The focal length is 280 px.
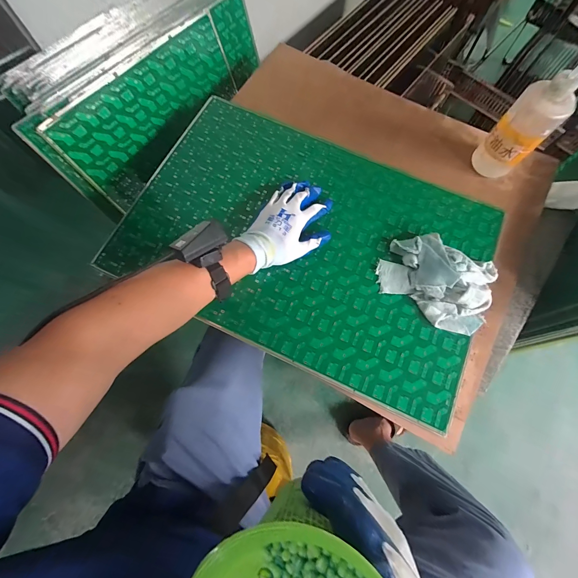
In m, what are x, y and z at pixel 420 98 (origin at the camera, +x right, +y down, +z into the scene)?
(0.498, -0.720, 1.048)

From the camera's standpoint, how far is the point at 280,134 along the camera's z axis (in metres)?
0.534

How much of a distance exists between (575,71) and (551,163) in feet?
0.722

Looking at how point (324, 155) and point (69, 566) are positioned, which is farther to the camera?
point (324, 155)

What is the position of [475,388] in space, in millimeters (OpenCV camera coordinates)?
(286, 152, 425)

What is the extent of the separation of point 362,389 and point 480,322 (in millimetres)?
225

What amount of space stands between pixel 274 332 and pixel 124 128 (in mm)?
500

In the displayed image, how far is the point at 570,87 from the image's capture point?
381mm

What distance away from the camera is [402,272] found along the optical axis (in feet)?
1.504

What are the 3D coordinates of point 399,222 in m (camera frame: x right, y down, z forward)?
(0.198, -0.119, 0.494)

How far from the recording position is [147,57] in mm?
521

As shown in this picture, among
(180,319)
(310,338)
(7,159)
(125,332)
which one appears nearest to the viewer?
(125,332)

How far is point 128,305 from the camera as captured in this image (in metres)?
0.293

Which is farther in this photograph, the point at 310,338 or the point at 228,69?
the point at 228,69

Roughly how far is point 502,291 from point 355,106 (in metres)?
0.445

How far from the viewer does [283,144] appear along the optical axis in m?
0.528

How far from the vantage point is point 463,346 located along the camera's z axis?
17.26 inches

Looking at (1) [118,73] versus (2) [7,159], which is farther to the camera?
(2) [7,159]

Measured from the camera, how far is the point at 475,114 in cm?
113.2

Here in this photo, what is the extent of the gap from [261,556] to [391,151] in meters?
0.607

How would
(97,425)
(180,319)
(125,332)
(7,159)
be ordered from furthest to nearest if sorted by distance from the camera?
(97,425)
(7,159)
(180,319)
(125,332)

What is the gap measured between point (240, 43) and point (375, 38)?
43.6 cm

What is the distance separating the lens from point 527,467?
3.234 feet
